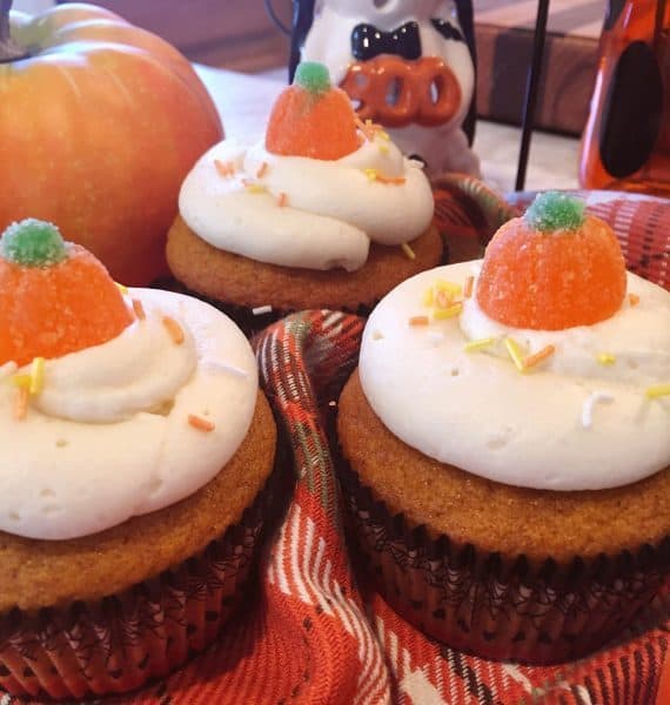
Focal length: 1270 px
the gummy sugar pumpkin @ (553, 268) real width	29 millimetres
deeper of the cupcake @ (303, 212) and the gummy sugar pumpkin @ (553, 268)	the cupcake
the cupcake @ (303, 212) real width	66 millimetres
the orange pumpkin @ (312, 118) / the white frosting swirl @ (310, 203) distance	22 millimetres
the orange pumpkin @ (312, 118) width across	24 millimetres
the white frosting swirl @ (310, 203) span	62 millimetres
